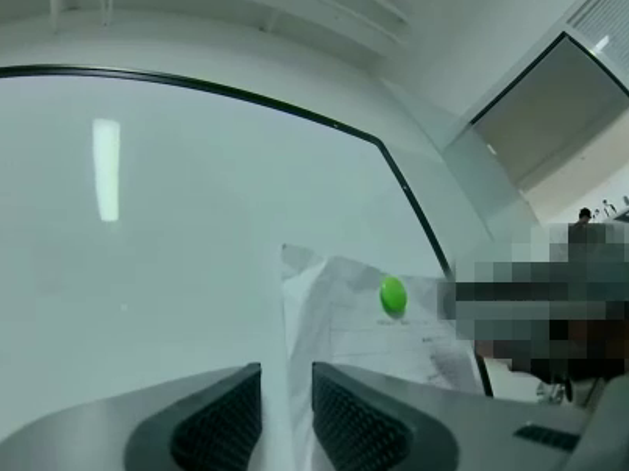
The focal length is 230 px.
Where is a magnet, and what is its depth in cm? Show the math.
Pixel: (390, 298)
Endpoints: (393, 276), (393, 317)
Span in pixels = 317 - 276 = 41 px
Real span ~ 3.4 cm
Distance from the camera = focal length * real span / span in pixels = 230 * 3.4 / 41 = 19.1 cm
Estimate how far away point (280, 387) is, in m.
0.109
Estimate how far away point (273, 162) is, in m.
0.187
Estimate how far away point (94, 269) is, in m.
0.092
